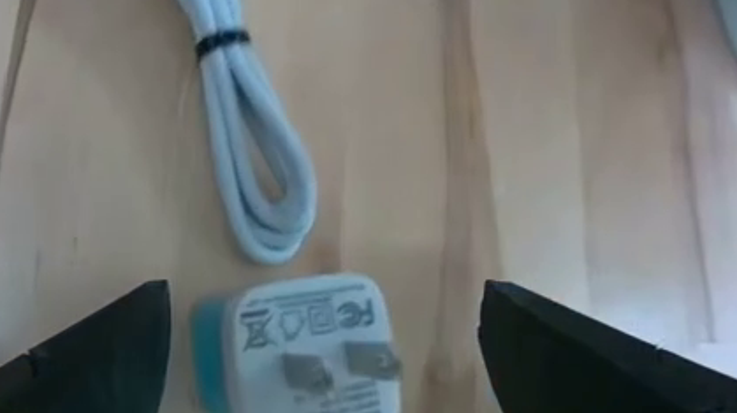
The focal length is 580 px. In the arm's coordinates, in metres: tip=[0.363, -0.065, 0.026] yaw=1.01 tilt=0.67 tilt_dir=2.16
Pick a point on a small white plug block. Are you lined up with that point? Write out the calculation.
Small white plug block: at (299, 361)
Going straight down, the gripper lands at: (333, 313)
Error right in the image ≈ -0.007 m
Error up in the image ≈ -0.009 m
Image right, in the arm's axes = (cos(yaw), sin(yaw)) = (cos(1.01), sin(1.01)) = (0.532, 0.847)
Image up, in the arm's axes = (-sin(yaw), cos(yaw)) = (-0.847, 0.532)
Move = error right * image right + error up * image up = -0.007 * (0.532, 0.847) + (-0.009) * (-0.847, 0.532) = (0.004, -0.011) m
Target = tip + move = (0.363, -0.065) + (0.004, -0.011) = (0.367, -0.076) m
Length of the move = sqrt(0.004^2 + (-0.011)^2) = 0.012 m
Lined up (within 0.02 m)? 0.012 < 0.02, so yes
